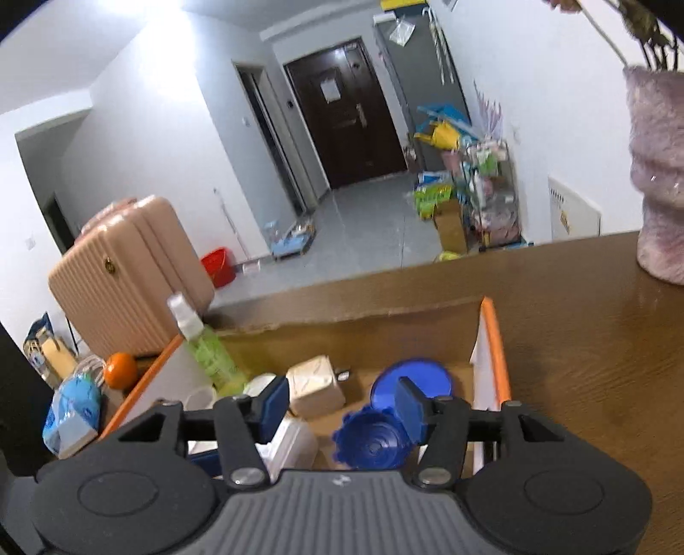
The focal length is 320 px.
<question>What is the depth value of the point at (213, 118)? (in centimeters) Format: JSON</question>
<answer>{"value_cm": 214}</answer>
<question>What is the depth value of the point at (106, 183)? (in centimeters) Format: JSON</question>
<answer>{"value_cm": 255}</answer>
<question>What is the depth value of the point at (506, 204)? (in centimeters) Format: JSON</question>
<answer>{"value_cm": 162}</answer>
